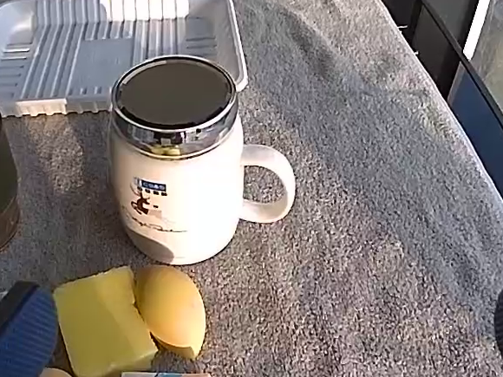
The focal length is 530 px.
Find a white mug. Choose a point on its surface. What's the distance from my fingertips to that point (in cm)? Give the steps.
Where the fingertips would meet: pixel (278, 279), depth ≈ 12.9 cm
White mug: pixel (178, 154), depth ≈ 29.8 cm
Ahead = object depth - fingertip depth = 29.8 - 12.9 = 16.9 cm
Right of the fingertips ≈ -5.6 cm
Down from the fingertips ≈ -2.4 cm
Total distance = sqrt(ahead^2 + right^2 + down^2) = sqrt(16.9^2 + (-5.6)^2 + (-2.4)^2) = 18.0 cm
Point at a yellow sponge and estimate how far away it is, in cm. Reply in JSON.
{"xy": [106, 334], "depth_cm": 28.8}
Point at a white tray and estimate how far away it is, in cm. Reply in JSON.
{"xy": [43, 53], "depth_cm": 53.4}
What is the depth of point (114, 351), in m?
0.282
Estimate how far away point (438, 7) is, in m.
0.903
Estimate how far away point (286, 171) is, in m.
0.337
